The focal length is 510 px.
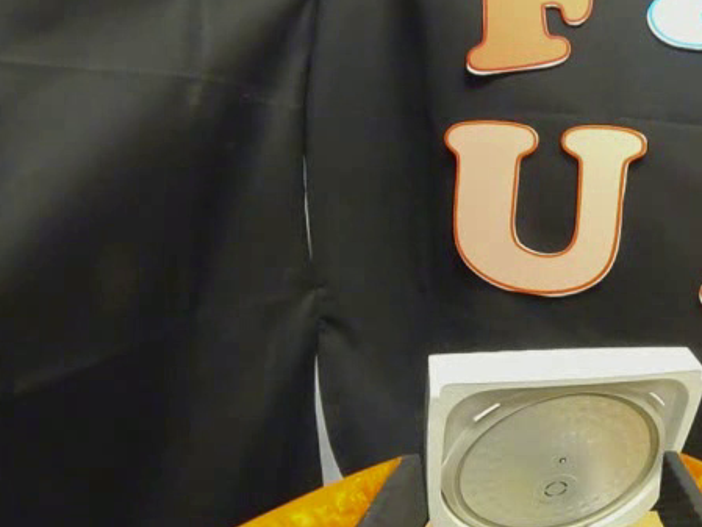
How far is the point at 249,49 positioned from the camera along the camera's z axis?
77.1cm

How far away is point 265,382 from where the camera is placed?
0.83 meters

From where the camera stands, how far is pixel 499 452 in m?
0.31

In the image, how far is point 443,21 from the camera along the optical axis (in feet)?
2.53

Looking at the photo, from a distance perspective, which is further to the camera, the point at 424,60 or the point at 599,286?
the point at 424,60

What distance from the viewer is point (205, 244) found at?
2.411ft

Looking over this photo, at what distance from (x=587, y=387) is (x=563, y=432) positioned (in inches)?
1.82

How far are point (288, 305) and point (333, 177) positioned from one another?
27.0 cm

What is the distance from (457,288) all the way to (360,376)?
282 millimetres

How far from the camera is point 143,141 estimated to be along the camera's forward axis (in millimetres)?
626

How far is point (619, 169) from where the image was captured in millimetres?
630

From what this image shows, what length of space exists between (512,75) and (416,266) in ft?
1.32

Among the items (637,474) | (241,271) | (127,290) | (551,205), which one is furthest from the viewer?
(241,271)

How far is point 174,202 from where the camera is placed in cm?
68.2

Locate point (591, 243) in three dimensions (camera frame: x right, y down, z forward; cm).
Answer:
(34.9, -3.4, 66.8)

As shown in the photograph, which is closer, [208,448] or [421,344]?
[208,448]

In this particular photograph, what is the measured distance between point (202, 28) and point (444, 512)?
77.3 centimetres

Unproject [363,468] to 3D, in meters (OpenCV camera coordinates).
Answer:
(-0.004, 0.479, 0.973)

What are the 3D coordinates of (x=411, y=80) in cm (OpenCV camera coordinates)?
(9.0, -36.8, 83.7)

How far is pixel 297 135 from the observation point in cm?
89.3

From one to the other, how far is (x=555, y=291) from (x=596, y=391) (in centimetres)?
45.4

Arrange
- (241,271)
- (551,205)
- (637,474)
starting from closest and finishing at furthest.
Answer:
(637,474) → (551,205) → (241,271)

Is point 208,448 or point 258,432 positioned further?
point 258,432
